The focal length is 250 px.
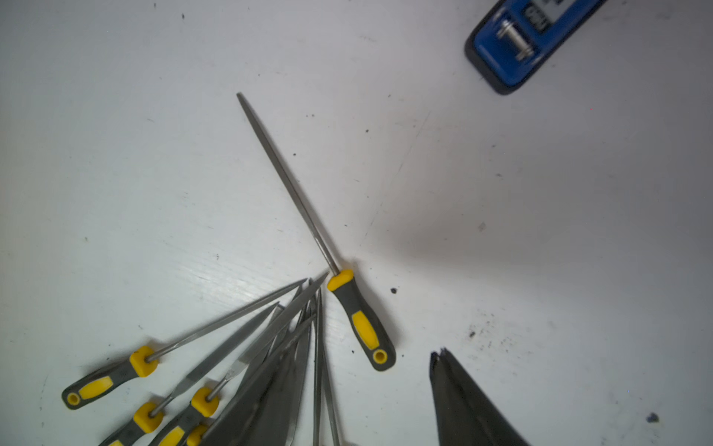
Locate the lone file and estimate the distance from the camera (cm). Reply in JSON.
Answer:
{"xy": [340, 281], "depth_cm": 14.6}

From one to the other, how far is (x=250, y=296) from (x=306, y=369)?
5.8 centimetres

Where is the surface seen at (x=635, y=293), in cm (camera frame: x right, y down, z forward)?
(16.8, 4.0, 15.0)

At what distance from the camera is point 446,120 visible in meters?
0.143

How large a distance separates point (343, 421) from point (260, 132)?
0.602ft

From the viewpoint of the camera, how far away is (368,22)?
0.138 m

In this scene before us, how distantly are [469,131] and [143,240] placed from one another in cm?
21.1

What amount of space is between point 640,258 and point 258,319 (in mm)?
235

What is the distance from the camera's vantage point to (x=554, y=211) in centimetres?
14.6

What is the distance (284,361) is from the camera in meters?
0.093

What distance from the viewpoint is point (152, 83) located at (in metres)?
0.148

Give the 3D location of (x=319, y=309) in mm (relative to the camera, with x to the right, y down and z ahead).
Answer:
(-24, 52, 158)

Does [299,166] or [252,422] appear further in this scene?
[299,166]

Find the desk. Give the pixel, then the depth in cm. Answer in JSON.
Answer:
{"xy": [115, 154], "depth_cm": 15.4}

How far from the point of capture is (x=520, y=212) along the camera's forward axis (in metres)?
0.147

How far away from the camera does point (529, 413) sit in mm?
163

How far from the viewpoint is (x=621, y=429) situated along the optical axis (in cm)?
16.2

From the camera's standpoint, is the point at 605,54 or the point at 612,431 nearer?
the point at 605,54

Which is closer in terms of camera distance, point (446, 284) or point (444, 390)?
point (444, 390)
